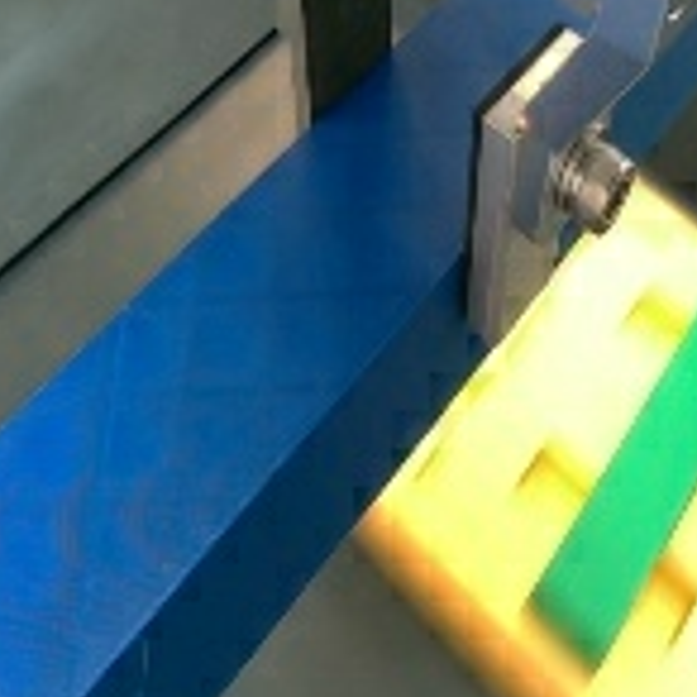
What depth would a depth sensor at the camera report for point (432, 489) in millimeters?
382
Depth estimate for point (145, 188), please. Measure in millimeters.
539
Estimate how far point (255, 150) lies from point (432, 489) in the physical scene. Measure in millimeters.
261
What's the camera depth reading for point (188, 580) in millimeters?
112
